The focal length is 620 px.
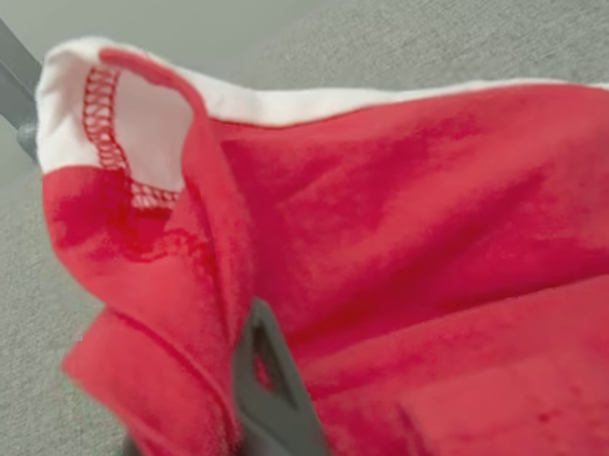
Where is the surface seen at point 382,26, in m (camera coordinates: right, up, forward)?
(0.032, 0.087, 0.285)

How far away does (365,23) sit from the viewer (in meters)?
0.293

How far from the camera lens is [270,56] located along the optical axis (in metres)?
0.313

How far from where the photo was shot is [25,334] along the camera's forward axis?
0.244m

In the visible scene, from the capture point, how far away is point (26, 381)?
226 millimetres

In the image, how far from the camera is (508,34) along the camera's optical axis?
0.246 metres

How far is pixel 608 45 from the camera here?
0.224 metres

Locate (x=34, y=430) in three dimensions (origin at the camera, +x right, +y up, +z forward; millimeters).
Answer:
(-98, -74, 209)

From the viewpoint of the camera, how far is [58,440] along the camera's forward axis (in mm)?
203

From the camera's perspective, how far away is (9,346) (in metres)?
0.243

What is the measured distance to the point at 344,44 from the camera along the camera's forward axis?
0.287m

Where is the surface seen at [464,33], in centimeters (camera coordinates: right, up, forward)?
(6.0, 7.5, 25.6)
